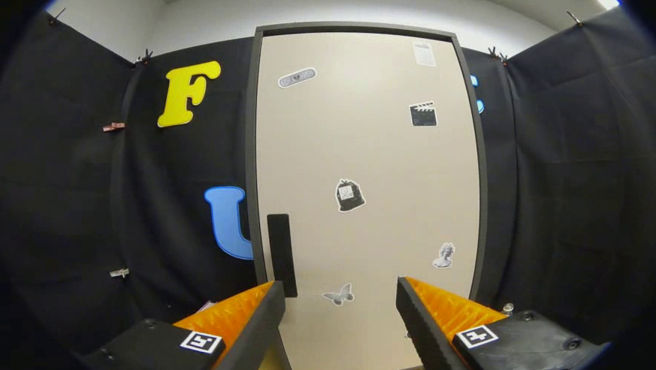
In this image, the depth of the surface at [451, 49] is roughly 0.335 m.
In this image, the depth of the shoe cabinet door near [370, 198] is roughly 0.335 m.
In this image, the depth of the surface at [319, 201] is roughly 0.335 m.
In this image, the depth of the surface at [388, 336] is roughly 0.341 m.
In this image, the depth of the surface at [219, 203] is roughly 0.808 m.
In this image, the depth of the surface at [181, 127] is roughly 0.787 m.
